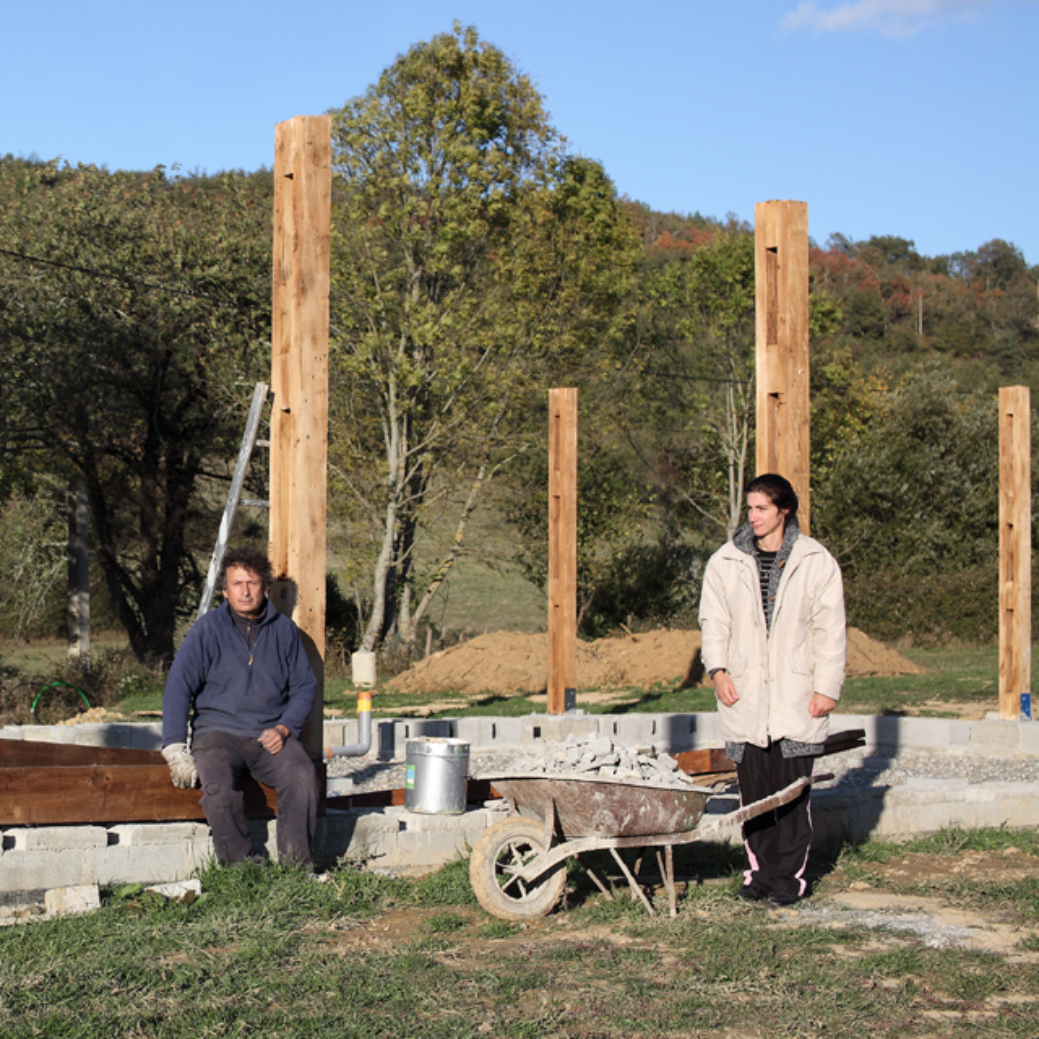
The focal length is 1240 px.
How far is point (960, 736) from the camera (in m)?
10.352
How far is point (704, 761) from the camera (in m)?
6.762
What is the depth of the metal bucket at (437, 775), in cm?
571.5
